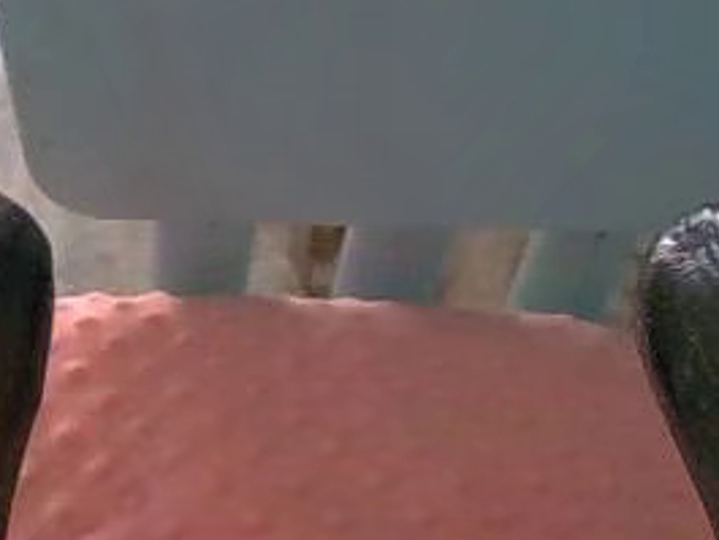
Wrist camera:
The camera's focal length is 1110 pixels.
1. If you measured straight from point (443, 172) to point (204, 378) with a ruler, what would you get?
approx. 13.3 cm
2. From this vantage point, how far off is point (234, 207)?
approx. 46.8 cm
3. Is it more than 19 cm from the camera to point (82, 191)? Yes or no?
yes
